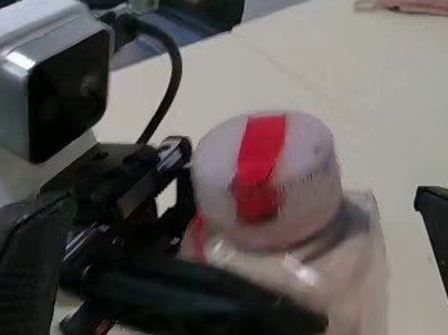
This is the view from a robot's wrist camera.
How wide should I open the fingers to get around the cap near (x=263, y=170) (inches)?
Best guess: 1.4 inches.

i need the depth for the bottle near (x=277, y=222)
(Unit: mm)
About 121 millimeters.

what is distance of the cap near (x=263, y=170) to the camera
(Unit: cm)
The cap near (x=263, y=170) sits about 11.7 centimeters away.

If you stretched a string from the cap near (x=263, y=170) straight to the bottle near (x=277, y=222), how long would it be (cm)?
Approximately 1.4 centimeters.

